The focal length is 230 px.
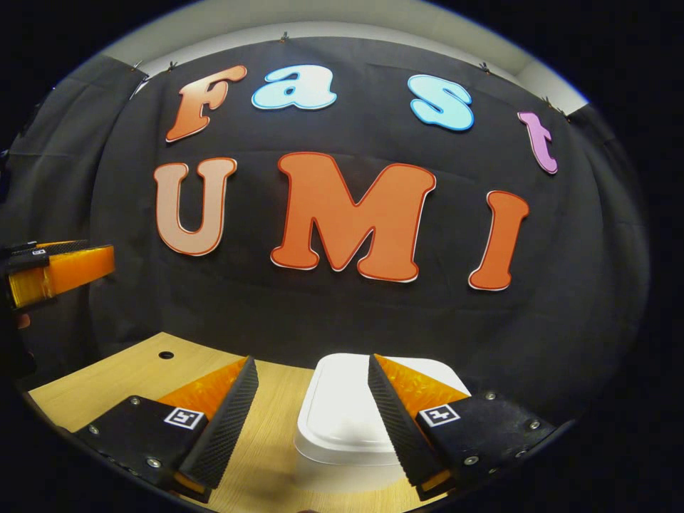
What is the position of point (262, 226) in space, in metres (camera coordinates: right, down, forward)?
(-0.182, -0.081, 0.502)

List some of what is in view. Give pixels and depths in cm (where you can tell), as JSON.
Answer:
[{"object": "white garbage bin", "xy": [343, 420]}, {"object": "wooden desktop", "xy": [135, 374], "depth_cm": 34.0}]

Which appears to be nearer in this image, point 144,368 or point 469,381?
point 144,368

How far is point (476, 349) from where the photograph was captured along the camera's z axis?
1.907 feet

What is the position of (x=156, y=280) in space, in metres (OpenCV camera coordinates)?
(-0.604, 0.086, 0.563)

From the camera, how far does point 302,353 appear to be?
59.8 cm

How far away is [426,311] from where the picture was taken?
546 mm

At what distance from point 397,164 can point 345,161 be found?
0.113 metres

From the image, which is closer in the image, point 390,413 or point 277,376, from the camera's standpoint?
point 390,413

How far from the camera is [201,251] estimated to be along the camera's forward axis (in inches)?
20.74

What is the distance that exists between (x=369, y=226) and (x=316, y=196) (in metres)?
0.135

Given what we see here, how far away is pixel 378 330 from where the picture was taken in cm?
56.5

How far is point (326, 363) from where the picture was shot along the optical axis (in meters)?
0.290

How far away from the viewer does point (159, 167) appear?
0.464 m

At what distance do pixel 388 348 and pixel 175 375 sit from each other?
61.2cm

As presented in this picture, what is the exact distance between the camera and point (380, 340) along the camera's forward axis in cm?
57.3

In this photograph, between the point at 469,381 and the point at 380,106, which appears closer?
the point at 380,106

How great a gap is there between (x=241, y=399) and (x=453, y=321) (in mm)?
600
